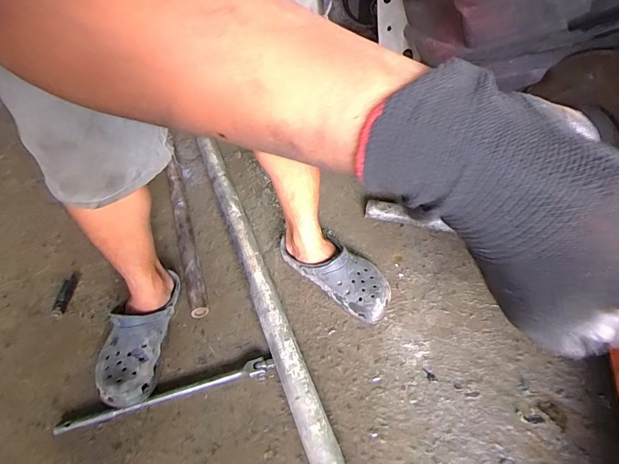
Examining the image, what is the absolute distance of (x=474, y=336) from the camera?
2.219 ft

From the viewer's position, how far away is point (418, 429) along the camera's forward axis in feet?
1.913

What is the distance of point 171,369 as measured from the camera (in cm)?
66.6

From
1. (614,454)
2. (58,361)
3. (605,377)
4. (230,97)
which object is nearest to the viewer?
(230,97)

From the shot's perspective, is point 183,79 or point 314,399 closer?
point 183,79

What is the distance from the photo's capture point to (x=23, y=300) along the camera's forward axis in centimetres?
78.2

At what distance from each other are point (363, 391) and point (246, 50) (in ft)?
1.990

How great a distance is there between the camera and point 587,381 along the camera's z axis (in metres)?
0.615

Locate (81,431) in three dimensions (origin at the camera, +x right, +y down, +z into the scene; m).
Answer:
(-0.377, 0.331, 0.603)

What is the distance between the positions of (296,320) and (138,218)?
34.4cm

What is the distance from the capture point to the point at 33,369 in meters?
0.682

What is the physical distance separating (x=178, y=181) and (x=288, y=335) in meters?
0.548

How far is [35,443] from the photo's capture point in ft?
1.991

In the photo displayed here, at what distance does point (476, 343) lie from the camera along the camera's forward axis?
668 mm

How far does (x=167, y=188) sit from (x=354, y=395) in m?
0.702

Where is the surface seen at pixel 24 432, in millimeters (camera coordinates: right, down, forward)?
(-485, 342, 619)

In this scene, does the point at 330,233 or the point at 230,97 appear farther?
the point at 330,233

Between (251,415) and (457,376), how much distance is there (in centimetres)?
36.0

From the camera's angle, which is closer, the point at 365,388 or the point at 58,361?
the point at 365,388

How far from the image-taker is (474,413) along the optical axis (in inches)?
23.37

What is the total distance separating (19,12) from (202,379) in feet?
2.000

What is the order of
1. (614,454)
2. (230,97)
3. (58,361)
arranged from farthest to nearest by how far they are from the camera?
(58,361) > (614,454) > (230,97)

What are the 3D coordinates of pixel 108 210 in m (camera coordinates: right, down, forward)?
(-0.271, -0.029, 0.490)
